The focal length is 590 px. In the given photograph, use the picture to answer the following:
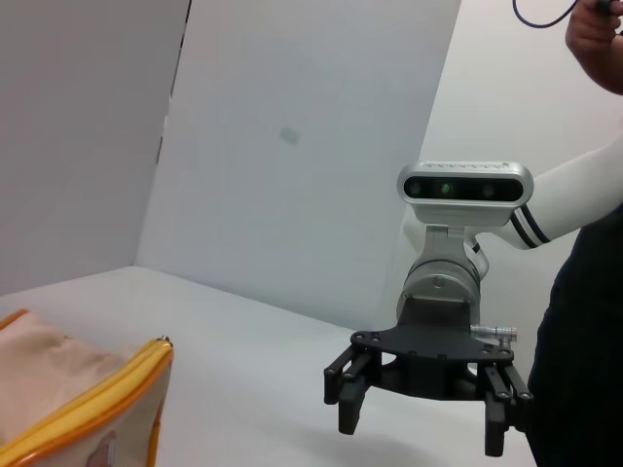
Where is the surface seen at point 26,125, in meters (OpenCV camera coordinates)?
(-0.300, -0.120, 0.646)

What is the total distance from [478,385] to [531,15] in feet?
5.120

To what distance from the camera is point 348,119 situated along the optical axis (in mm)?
899

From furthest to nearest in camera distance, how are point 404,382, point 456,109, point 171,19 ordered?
point 456,109, point 171,19, point 404,382

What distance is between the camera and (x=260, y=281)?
938mm

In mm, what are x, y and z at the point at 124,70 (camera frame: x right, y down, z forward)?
(-242, -222, 800)

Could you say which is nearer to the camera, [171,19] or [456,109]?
[171,19]

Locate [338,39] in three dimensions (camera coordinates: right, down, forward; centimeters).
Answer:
(5.0, -29.5, 89.2)

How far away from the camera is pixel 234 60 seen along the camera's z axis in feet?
3.021

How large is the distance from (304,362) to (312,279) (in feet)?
0.789

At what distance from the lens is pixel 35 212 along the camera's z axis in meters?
0.698

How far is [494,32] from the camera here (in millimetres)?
1670

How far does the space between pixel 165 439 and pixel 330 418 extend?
0.556 feet

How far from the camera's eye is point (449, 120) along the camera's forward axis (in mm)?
1699

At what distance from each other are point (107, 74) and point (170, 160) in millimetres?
208

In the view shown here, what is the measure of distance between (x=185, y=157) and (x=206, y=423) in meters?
0.543

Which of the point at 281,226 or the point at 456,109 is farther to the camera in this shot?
the point at 456,109

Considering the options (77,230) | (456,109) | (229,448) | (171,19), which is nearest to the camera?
(229,448)

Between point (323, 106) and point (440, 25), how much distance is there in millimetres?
203

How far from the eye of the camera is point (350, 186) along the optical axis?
35.71 inches

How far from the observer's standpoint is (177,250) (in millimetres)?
958

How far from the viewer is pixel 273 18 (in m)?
0.906

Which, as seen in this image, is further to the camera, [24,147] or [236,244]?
[236,244]
